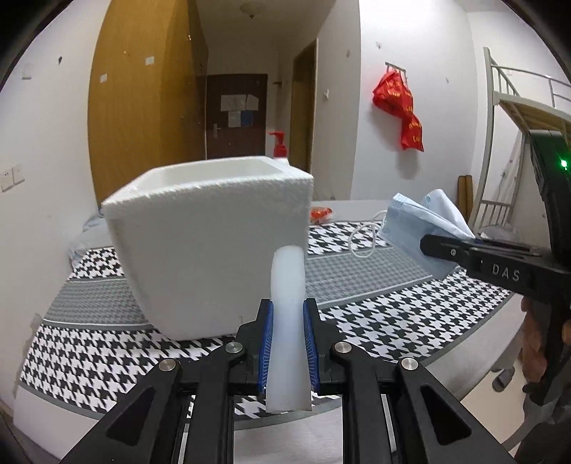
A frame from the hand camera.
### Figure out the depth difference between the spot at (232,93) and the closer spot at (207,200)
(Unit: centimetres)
282.2

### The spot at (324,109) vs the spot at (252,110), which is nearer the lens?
spot at (324,109)

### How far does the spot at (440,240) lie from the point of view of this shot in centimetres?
15.3

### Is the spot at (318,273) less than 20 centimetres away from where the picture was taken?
No

